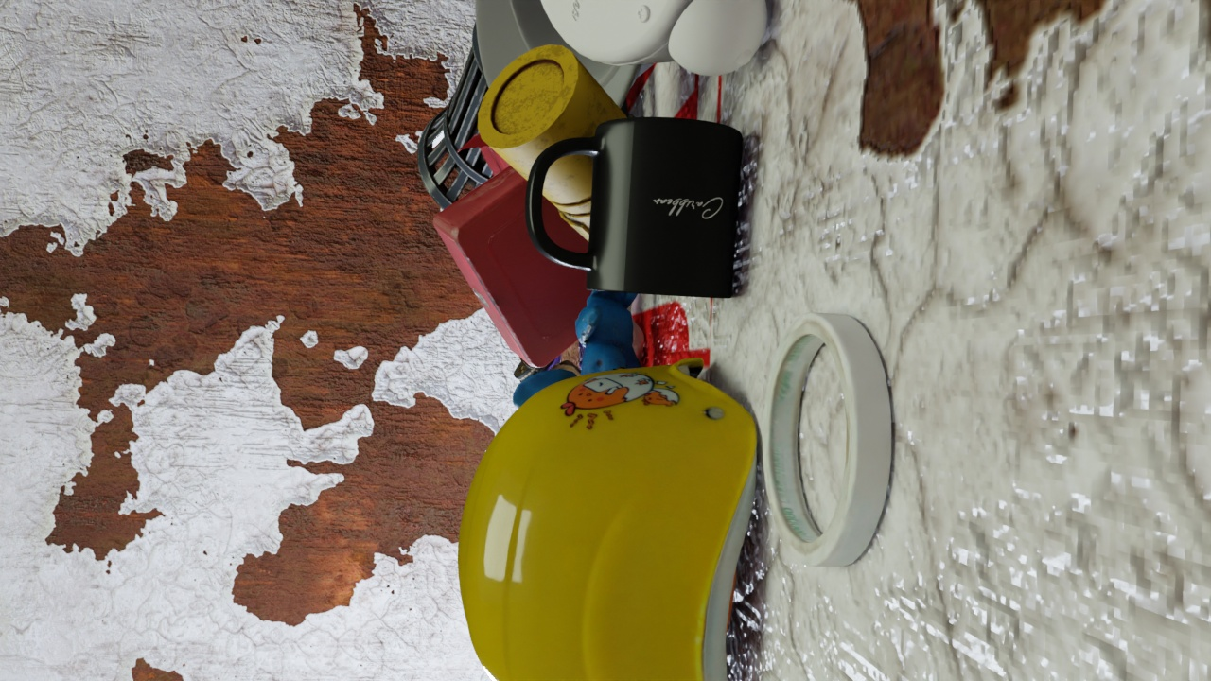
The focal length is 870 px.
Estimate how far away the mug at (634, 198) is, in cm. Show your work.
Edge pixels: (525, 207), (740, 207)
True size ≈ 11.4 cm
Size in pixels = 740 − 525 = 215 px
Distance from the camera = focal length × true size ÷ size in pixels = 870 × 11.4 ÷ 215 = 46.1 cm
